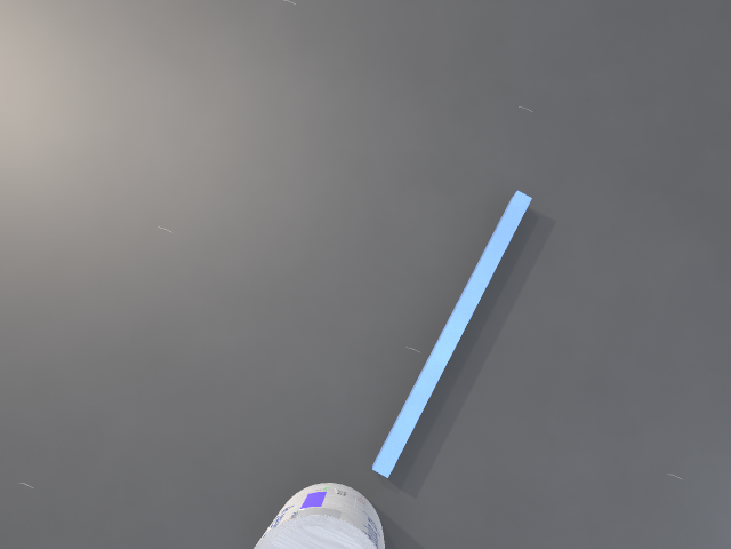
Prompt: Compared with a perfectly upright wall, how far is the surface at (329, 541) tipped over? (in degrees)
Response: 90 degrees

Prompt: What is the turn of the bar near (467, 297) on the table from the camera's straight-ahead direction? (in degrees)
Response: 28 degrees

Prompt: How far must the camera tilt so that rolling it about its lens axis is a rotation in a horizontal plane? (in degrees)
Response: 9 degrees

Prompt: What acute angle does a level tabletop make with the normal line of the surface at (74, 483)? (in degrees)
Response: 90 degrees

